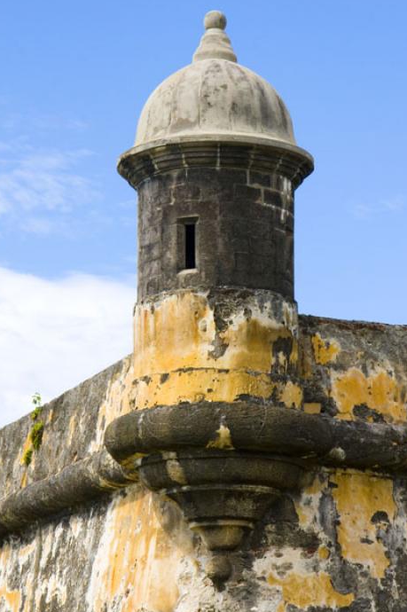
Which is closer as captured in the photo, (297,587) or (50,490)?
(297,587)

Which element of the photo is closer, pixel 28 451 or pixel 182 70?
pixel 182 70

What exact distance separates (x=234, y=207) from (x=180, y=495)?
1.50 metres

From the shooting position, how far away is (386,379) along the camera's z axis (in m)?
12.3

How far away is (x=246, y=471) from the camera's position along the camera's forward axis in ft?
36.8

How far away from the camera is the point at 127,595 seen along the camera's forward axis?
12207mm

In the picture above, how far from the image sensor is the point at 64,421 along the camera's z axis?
14.8m

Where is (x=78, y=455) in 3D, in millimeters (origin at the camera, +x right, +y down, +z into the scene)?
(-783, 935, 14180)

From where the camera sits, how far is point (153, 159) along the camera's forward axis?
11.8 metres

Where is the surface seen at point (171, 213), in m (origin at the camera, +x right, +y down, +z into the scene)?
(-0.17, -0.48, 11.76)

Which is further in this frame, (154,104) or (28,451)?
(28,451)

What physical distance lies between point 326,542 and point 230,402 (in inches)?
39.6

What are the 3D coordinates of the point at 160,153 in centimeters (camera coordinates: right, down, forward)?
(-22, -80, 1178)

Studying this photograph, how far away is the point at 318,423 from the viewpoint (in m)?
11.4

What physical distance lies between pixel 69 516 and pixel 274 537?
2.98 meters

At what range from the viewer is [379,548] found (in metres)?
11.9

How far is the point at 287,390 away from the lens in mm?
11502

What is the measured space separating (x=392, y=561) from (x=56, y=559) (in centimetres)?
319

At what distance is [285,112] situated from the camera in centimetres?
1212

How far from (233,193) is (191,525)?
1.71 m

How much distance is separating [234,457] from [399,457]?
116 cm
